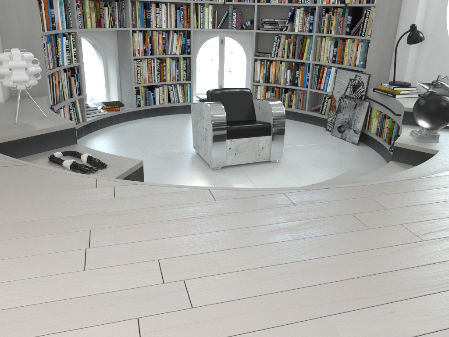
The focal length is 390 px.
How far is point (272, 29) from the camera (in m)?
5.83
